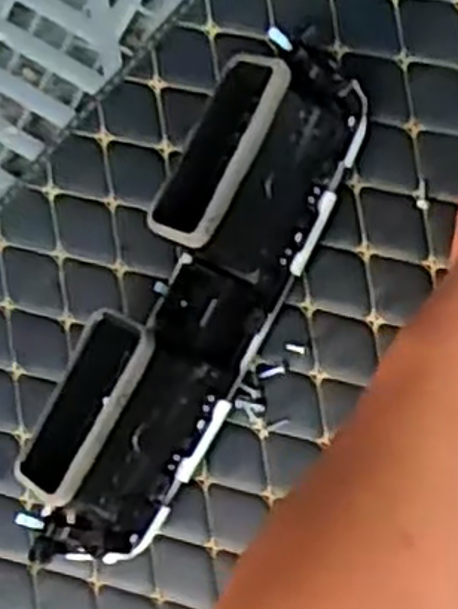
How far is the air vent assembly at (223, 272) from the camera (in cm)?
58.4
